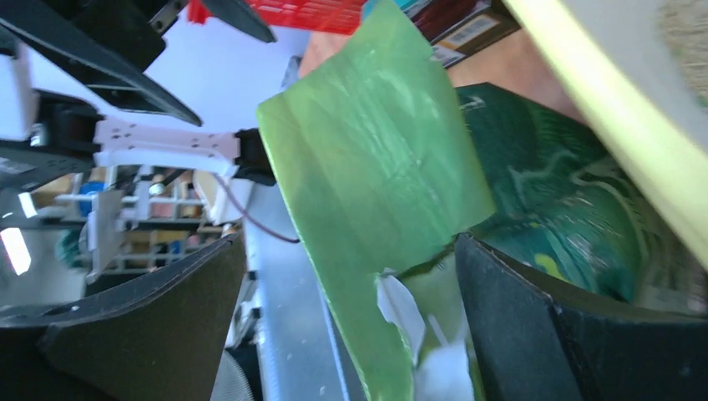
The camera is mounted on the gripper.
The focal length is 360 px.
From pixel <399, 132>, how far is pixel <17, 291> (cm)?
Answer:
431.5 centimetres
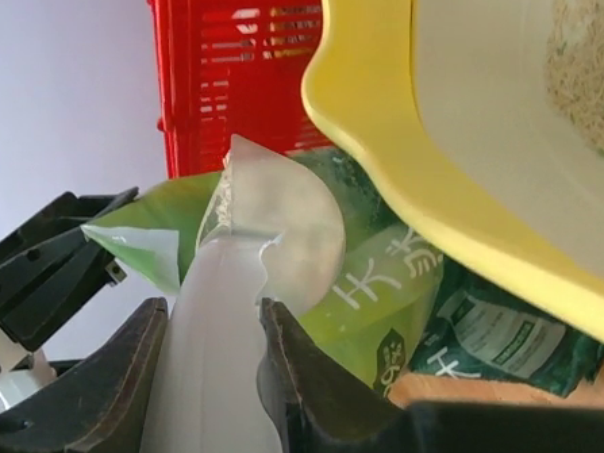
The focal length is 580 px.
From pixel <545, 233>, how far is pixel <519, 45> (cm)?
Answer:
15.8 centimetres
